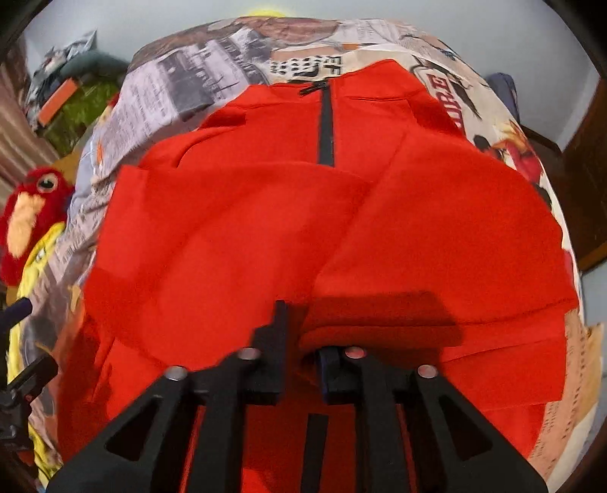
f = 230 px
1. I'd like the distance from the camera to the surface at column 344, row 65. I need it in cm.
24.1cm.
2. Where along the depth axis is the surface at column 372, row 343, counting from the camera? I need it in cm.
9.9cm.
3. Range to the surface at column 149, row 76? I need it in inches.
10.3in.
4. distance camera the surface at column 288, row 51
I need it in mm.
300mm.
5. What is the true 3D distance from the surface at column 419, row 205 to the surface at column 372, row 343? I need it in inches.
3.4in.
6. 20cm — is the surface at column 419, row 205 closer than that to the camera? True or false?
True.
